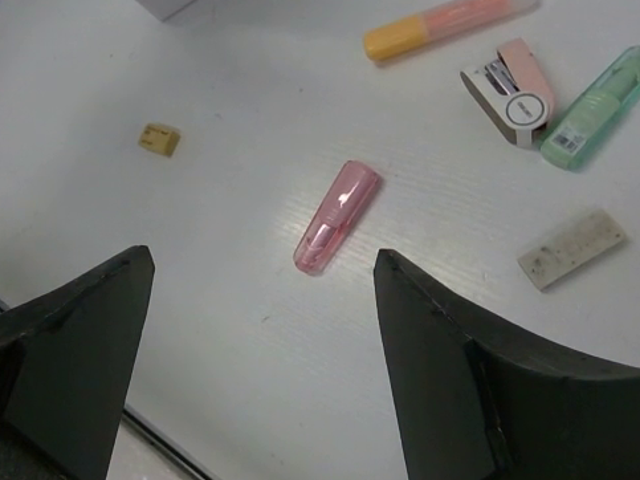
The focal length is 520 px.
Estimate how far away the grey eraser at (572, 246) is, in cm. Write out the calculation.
Actual span ≈ 5.4 cm
Edge pixels: (527, 274), (614, 222)
Apparent span = √((614 - 527)² + (274 - 222)²) = 101 px
Distance from the camera = focal length · actual span / apparent span = 520 · 5.4 / 101 = 27.8 cm
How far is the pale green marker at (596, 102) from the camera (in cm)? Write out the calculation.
Actual span ≈ 2.5 cm
Edge pixels: (584, 92), (618, 120)
Apparent span = √((618 - 584)² + (120 - 92)²) = 44 px
Distance from the camera = focal length · actual span / apparent span = 520 · 2.5 / 44 = 29.5 cm
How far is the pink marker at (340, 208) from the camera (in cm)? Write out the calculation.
Actual span ≈ 8.4 cm
Edge pixels: (302, 271), (367, 166)
Apparent span = √((367 - 302)² + (271 - 166)²) = 123 px
Distance from the camera = focal length · actual span / apparent span = 520 · 8.4 / 123 = 35.5 cm
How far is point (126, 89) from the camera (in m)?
0.51
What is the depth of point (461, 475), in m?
0.08
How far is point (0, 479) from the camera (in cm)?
7.3
